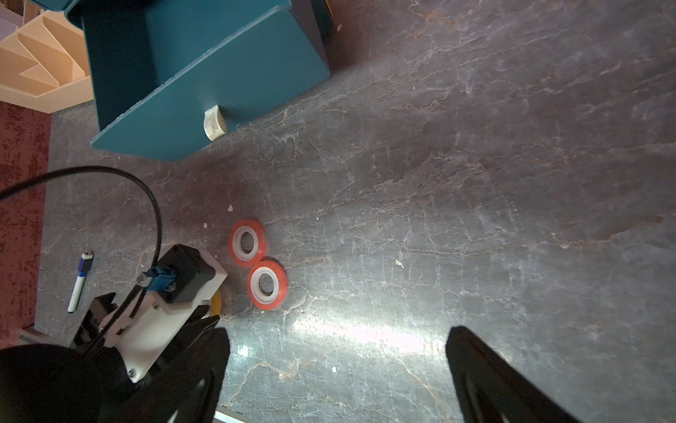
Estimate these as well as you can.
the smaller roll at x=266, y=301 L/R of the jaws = Left.
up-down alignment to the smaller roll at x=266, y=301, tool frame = Down: 12.8cm.
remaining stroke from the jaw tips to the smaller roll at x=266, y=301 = 13.9cm.
